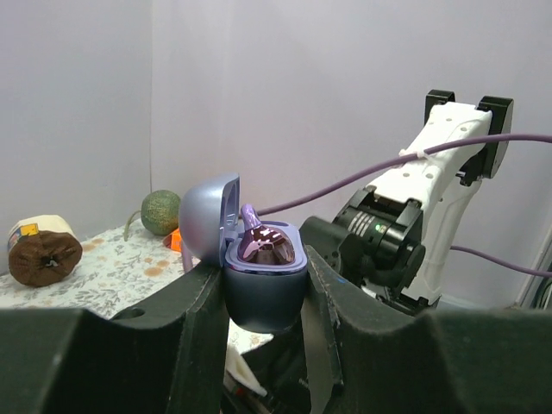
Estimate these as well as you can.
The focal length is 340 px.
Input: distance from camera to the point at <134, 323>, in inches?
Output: 2.5 inches
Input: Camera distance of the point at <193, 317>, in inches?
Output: 2.9 inches
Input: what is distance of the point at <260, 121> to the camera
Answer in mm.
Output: 865 millimeters
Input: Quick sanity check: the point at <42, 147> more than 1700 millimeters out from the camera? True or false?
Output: False
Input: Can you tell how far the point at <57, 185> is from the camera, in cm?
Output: 78.4 centimeters
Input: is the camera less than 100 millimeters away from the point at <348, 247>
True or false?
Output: False
